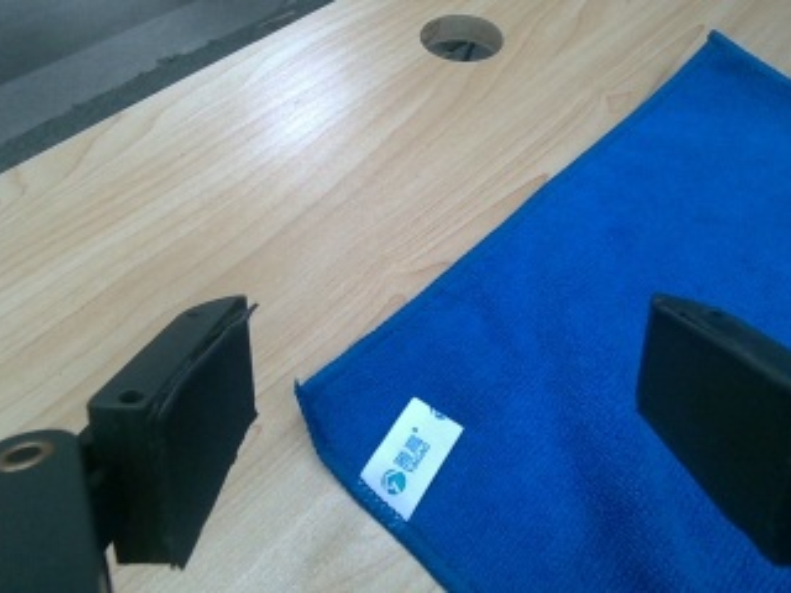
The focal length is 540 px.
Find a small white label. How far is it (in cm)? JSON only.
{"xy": [404, 463], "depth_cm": 17.7}
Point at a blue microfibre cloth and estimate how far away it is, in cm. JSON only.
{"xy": [732, 206], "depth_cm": 24.1}
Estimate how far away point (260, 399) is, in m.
0.191
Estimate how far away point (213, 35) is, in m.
1.340
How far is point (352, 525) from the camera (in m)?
0.168
